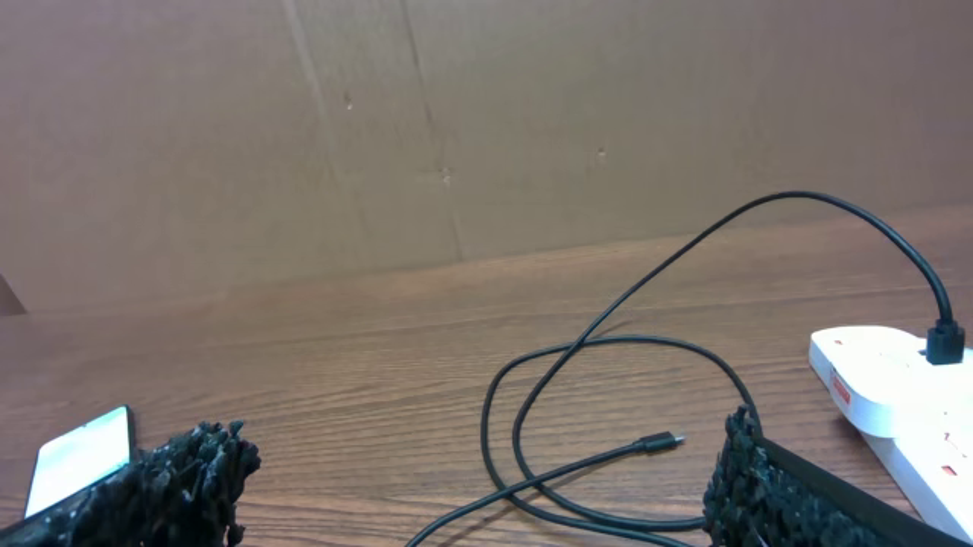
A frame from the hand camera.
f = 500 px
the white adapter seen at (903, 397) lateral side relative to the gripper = right
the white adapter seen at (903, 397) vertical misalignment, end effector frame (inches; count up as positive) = -4
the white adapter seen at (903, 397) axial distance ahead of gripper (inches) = 5
